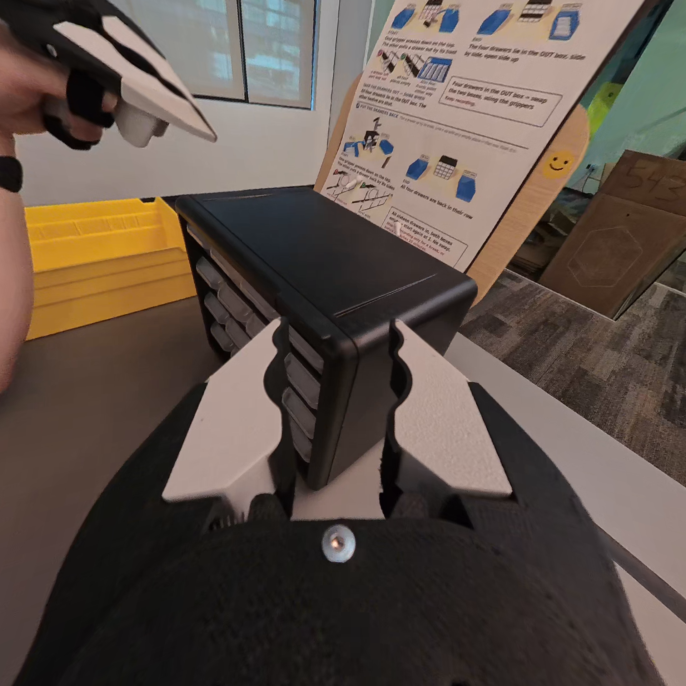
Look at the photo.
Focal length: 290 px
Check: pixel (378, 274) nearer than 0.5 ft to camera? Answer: no
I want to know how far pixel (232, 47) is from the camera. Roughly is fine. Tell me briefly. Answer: That's 8 ft.
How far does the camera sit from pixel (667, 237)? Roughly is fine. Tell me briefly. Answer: It's roughly 6 ft from the lens.
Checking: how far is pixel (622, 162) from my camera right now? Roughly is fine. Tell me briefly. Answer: It's about 6 ft away.
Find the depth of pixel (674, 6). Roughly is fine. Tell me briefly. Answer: Around 12 ft.
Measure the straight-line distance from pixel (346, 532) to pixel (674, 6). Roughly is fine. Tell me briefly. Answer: 23 ft
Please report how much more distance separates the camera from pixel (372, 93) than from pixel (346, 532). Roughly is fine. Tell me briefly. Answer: 1 ft.
